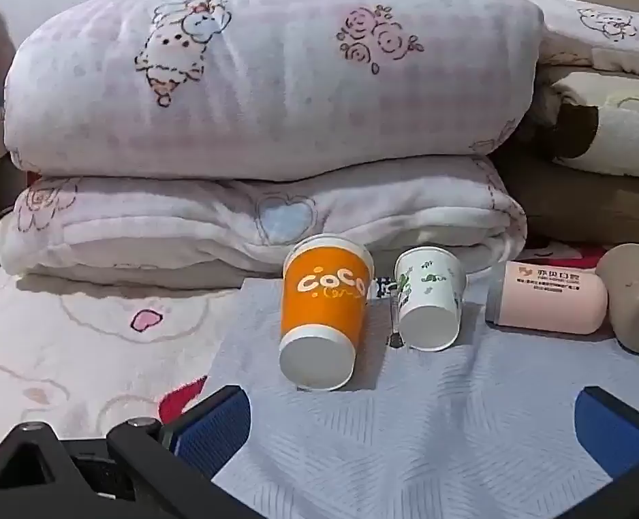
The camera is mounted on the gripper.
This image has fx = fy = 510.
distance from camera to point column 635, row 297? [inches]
14.9

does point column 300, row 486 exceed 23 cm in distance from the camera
Yes

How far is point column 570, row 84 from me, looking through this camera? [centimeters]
59.1

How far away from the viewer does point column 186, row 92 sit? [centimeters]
48.3

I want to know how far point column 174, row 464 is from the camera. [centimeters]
8.2

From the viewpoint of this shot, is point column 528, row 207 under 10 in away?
No

